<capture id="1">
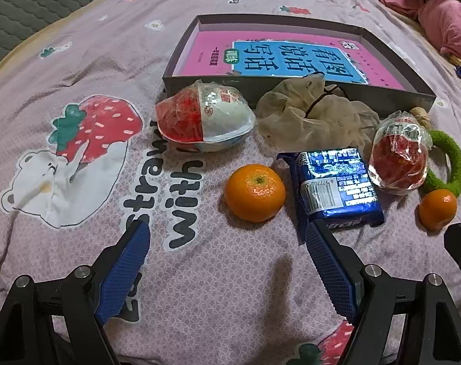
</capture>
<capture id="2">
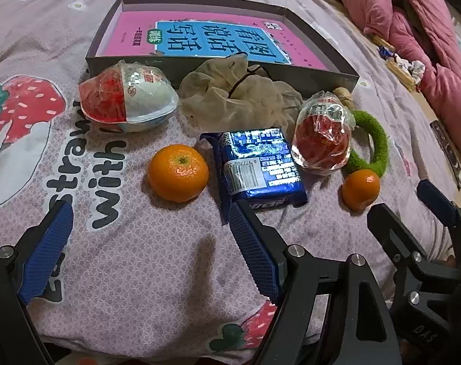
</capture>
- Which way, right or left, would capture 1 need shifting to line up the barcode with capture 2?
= left
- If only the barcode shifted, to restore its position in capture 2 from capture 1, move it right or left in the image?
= left
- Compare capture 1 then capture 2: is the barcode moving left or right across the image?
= left
